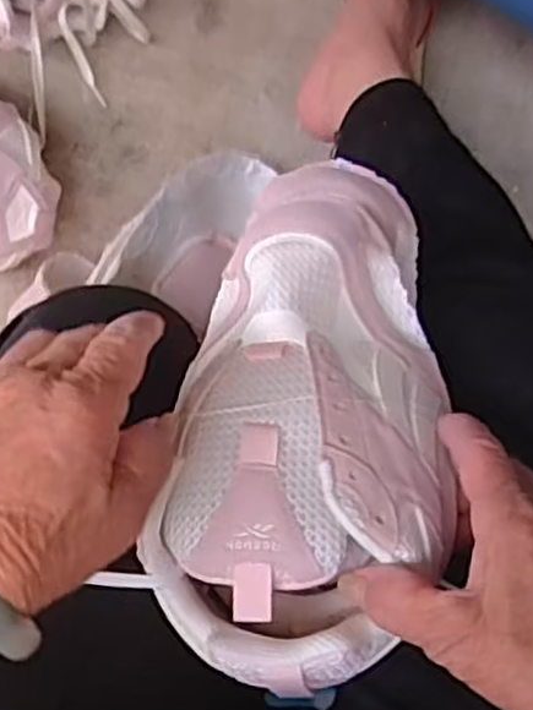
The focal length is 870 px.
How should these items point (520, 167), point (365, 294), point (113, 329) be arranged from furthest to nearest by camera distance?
point (520, 167) → point (365, 294) → point (113, 329)

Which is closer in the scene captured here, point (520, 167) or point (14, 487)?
point (14, 487)

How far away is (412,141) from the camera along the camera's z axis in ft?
1.956

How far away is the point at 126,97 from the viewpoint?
32.09 inches

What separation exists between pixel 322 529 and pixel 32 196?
0.464 m

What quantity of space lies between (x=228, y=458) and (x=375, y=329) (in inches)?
3.72

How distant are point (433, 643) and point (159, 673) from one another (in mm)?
124

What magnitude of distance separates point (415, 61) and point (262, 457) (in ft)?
1.706

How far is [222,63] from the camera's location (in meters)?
0.811

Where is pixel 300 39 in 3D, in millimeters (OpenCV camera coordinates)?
(32, -280, 815)

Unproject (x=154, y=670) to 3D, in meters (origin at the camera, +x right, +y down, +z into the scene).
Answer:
(-0.047, 0.133, 0.357)

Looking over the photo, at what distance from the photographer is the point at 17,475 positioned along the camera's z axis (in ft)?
0.927

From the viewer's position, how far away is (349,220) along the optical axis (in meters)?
0.408

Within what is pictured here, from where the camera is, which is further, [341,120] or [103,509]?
[341,120]

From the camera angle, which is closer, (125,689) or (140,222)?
(125,689)

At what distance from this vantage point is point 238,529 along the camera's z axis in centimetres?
34.8

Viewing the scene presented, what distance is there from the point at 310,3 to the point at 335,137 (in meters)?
0.193

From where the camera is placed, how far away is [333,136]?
0.701 meters

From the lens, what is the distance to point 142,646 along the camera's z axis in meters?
0.359

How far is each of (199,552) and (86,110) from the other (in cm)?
56.4

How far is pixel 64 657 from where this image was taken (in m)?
0.352

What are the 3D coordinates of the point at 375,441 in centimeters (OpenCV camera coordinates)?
(4.4, 3.5, 34.9)

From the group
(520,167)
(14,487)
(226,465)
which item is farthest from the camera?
(520,167)
